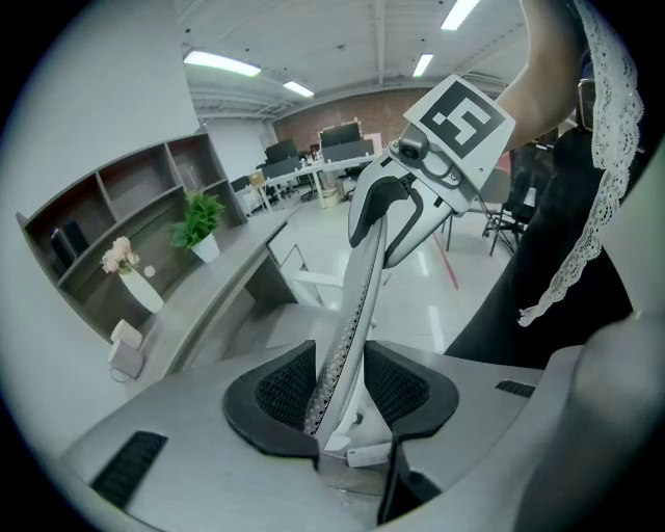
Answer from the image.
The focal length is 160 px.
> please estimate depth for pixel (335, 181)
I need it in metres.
2.765 m
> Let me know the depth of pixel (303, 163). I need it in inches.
95.8 in
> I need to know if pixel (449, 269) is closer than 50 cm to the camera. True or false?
False
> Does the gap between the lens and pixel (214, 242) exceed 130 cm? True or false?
False
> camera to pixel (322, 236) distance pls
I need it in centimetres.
201.3 cm
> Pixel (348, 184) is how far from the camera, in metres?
3.132 m
